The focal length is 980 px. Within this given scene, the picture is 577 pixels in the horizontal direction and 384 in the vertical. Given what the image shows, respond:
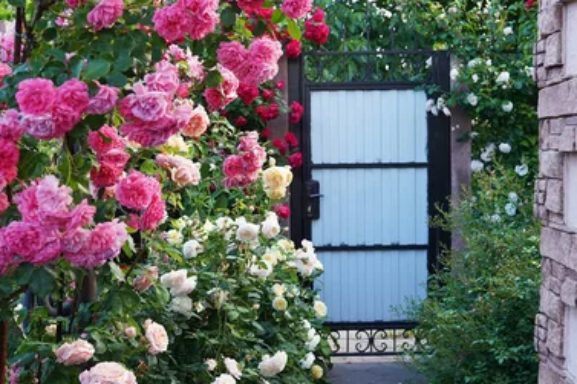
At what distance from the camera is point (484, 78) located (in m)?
6.50

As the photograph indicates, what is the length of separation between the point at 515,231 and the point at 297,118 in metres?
2.17

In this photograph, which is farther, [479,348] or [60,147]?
[479,348]

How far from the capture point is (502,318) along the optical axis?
399 centimetres

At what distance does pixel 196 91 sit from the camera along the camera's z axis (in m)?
3.12

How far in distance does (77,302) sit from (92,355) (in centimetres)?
19

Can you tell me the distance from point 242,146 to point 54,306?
0.74 m

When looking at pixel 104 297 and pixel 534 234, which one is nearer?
pixel 104 297

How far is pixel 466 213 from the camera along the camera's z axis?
17.5 ft

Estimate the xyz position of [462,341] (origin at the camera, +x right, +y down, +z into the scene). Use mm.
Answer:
(724, 622, 4077)

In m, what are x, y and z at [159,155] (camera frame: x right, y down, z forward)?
(-0.37, -0.10, 2.81)

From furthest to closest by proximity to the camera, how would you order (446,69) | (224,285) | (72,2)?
(446,69), (224,285), (72,2)

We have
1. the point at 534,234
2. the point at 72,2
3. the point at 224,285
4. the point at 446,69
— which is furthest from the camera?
the point at 446,69

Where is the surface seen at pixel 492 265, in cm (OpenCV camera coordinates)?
(93, 34, 450)

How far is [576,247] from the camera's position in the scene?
7.76 ft

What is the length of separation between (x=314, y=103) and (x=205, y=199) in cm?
163

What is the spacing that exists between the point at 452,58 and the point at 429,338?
2.79 metres

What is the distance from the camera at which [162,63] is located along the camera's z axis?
244cm

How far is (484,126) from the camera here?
667 centimetres

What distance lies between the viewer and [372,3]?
7.56 meters

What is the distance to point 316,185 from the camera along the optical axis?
6.67 meters

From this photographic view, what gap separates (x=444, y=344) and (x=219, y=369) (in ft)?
3.56
